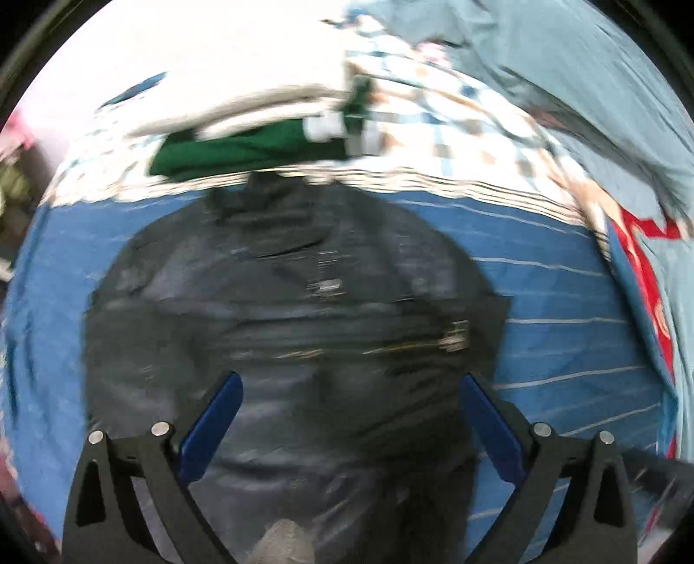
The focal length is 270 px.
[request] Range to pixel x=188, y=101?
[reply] Roughly 6.6in.
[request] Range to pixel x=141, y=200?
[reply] Roughly 12.0in.
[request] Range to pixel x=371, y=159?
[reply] Roughly 10.1in.
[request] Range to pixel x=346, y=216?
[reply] Roughly 10.1in.
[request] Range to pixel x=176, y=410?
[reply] Roughly 8.5in.
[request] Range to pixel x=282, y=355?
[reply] Roughly 8.9in.
